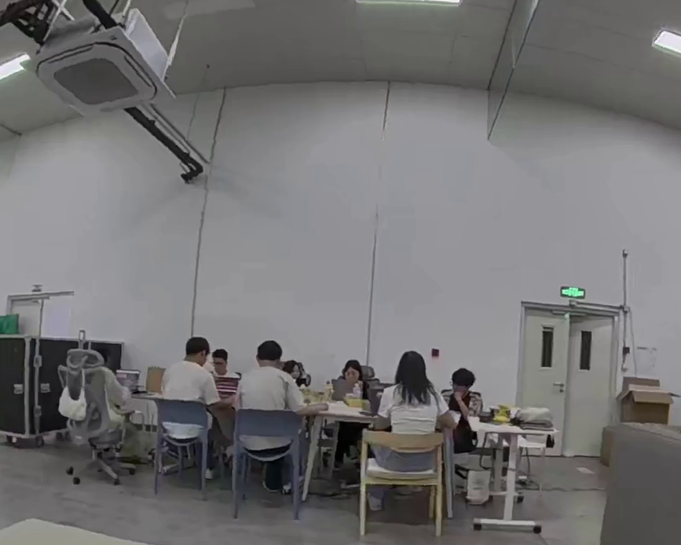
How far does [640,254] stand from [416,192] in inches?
137.98

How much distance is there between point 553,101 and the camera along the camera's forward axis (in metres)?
6.481

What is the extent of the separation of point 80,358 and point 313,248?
3.590 meters

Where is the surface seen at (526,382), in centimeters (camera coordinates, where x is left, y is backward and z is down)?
(-257.3, -568.4, 145.1)

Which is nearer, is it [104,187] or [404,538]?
[404,538]

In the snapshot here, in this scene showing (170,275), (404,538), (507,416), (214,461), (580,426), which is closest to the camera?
(404,538)

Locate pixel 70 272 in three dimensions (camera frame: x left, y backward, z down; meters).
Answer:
(4.585, -6.899, -0.254)

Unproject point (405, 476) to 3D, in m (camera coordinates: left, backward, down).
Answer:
(-0.412, -2.688, 1.325)

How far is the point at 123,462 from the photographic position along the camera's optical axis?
3946 millimetres

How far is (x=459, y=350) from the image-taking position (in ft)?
19.068

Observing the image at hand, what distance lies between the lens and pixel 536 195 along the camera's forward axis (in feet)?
20.202

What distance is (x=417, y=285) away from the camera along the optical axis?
19.916ft

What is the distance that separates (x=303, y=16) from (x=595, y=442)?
7180 mm

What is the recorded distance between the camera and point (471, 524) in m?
2.798

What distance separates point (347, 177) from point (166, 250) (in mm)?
2898

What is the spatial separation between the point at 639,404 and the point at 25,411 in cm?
767.0

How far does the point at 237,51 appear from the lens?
245.48 inches

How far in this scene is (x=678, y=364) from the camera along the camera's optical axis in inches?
210.80

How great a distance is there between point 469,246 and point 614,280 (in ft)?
7.347

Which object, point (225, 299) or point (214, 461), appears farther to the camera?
point (225, 299)

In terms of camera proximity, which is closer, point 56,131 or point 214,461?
point 214,461

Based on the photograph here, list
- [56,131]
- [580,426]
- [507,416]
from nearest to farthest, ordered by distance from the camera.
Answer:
[507,416] → [580,426] → [56,131]

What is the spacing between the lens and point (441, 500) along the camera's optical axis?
267.5cm
